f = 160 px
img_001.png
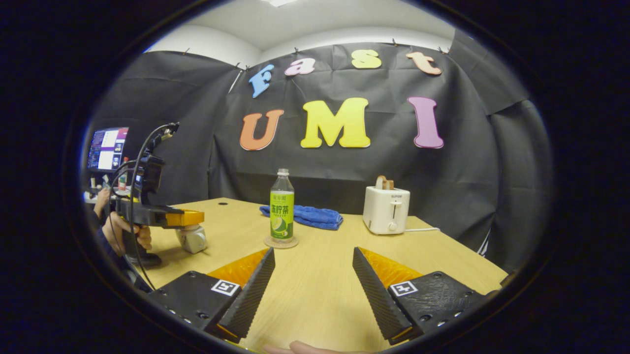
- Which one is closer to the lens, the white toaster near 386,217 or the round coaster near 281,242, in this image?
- the round coaster
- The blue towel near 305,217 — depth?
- 22.7 inches
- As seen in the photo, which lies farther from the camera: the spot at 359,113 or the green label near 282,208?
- the spot at 359,113
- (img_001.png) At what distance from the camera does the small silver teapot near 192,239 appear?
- 9.1 inches
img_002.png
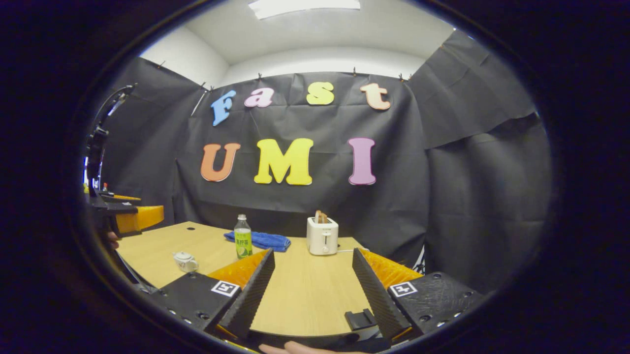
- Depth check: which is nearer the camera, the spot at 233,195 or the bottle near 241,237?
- the bottle near 241,237
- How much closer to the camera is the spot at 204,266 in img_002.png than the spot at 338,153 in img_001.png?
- 14.8 inches
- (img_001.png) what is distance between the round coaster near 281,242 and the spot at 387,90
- 36.0 inches
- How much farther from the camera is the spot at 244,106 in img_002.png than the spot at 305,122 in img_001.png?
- 8.0 inches
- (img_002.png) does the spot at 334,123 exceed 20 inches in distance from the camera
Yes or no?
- yes
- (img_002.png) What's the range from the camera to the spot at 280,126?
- 37.9 inches
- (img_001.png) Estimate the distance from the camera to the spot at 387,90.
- 25.7 inches
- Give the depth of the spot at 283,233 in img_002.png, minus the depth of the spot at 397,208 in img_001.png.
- 17.9 inches
